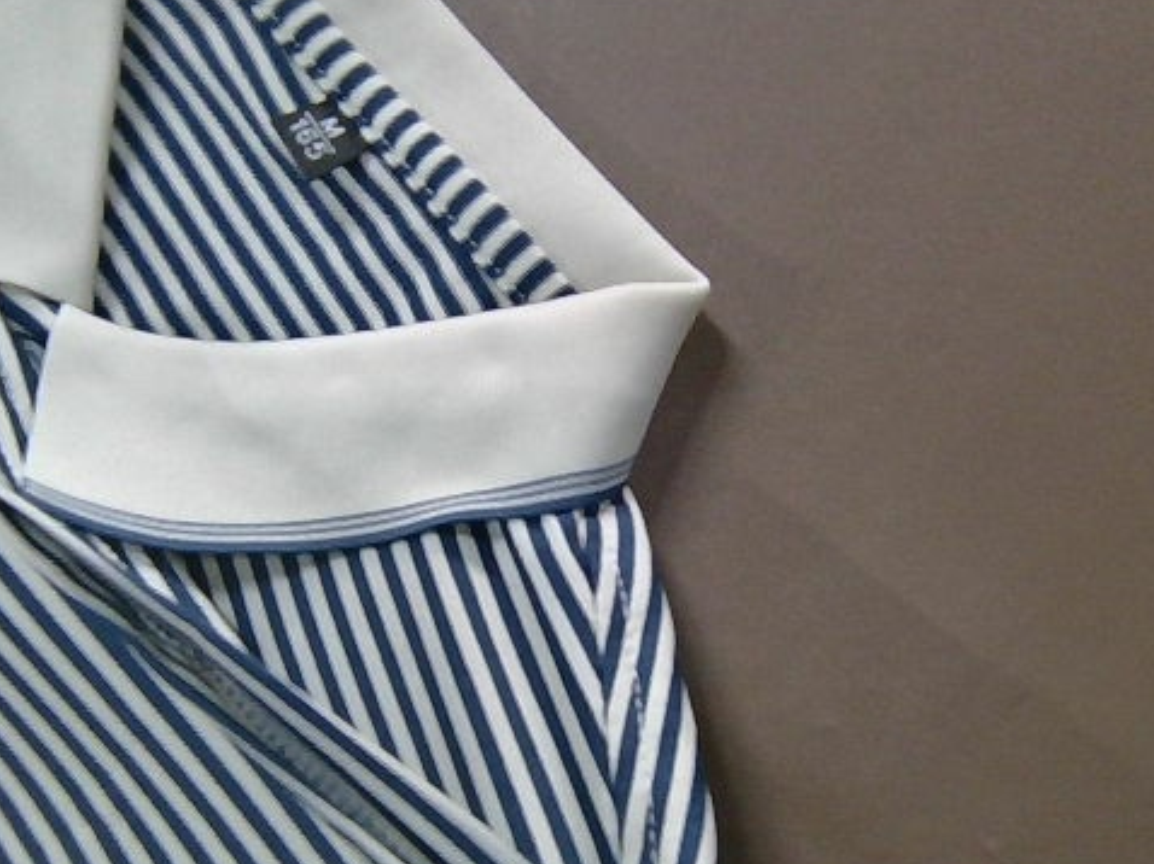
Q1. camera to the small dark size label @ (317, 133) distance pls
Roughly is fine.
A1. I'd estimate 22 cm.

